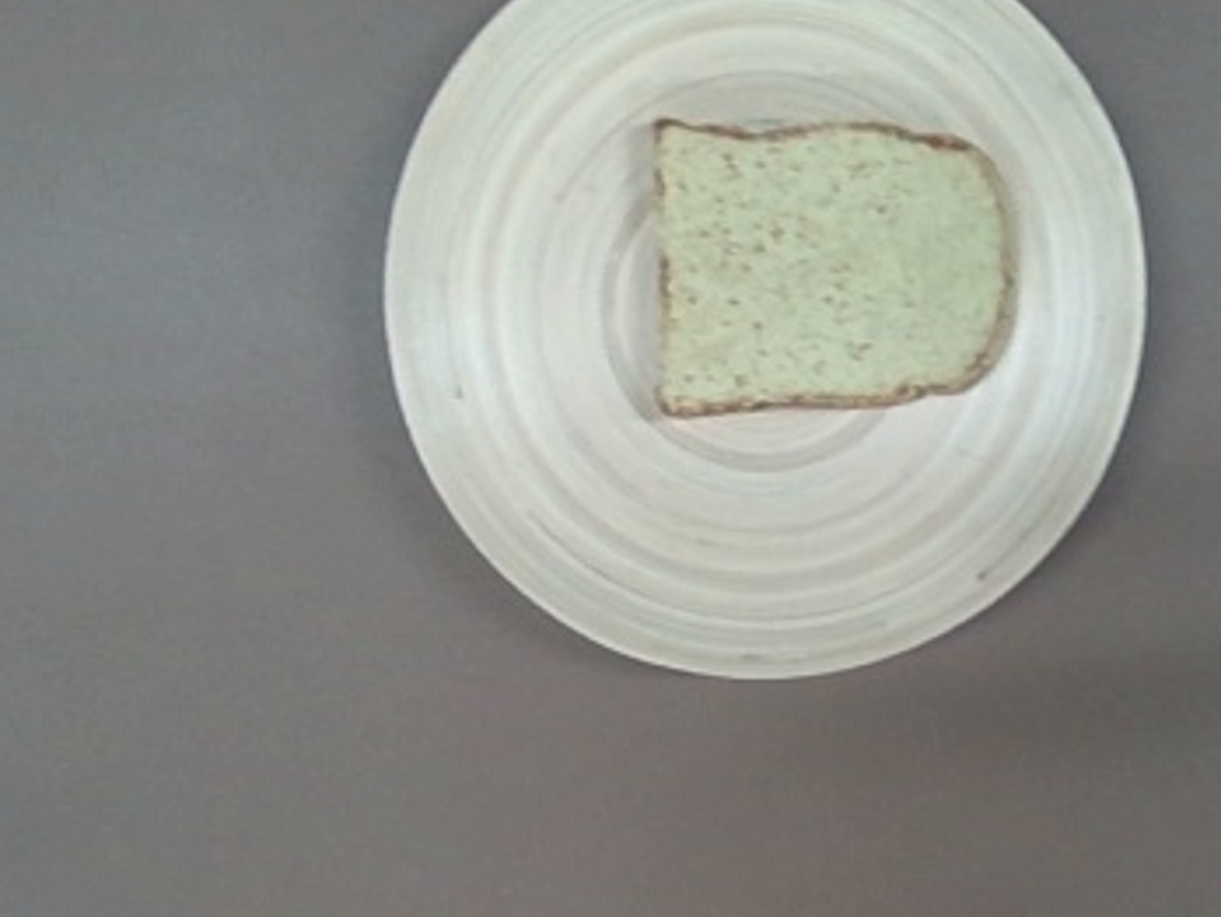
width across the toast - 14.0 cm.
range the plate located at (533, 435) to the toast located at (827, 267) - 13.9 cm.
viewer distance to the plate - 56.7 cm.
